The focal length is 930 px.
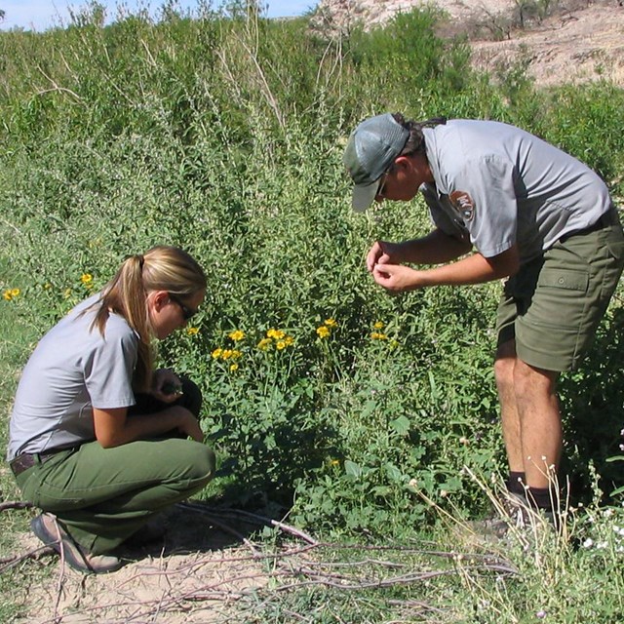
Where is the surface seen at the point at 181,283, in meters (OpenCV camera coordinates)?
(-0.49, -0.11, 3.48)

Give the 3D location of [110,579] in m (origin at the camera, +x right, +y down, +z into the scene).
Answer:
(-0.78, 1.04, 3.61)

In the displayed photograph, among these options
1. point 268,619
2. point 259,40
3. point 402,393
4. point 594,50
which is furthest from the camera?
point 594,50

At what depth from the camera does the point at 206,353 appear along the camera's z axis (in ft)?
16.8

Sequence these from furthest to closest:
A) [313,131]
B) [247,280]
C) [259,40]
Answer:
[259,40]
[313,131]
[247,280]

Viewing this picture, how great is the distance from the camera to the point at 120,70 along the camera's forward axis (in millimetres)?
9781

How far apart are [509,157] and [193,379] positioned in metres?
2.27

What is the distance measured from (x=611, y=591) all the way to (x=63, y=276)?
13.0 ft

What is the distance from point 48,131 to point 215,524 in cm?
716

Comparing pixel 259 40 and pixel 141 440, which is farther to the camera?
pixel 259 40

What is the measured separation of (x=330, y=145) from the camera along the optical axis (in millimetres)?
6211

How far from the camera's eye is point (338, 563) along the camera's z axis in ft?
11.6

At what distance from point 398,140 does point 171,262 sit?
949 millimetres

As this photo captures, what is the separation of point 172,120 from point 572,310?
531 centimetres

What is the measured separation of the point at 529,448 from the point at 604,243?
818mm

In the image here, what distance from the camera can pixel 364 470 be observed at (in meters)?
3.81

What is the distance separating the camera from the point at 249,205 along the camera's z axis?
573 centimetres

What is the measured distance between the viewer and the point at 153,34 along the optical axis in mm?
11023

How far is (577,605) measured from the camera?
2676 mm

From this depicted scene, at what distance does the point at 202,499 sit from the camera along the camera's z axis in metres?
4.20

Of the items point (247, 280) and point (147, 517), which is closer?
point (147, 517)

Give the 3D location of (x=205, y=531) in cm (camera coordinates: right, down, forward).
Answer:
(-45, 93, 395)

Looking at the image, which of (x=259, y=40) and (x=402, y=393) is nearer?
(x=402, y=393)
